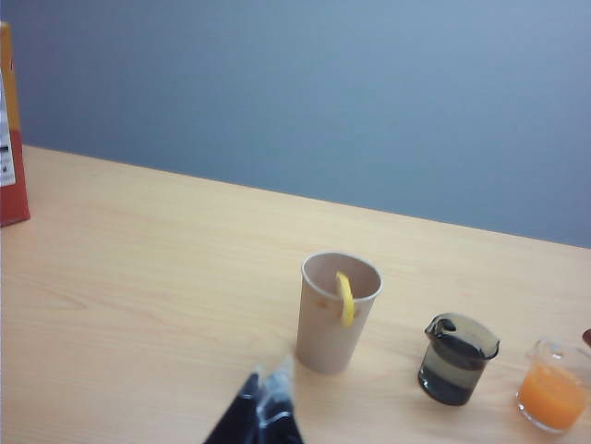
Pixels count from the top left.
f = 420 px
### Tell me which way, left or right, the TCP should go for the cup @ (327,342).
right

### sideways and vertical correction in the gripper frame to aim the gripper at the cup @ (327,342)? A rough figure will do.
right by 0.03 metres / down by 0.19 metres

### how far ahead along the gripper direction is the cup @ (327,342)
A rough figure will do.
0.20 metres

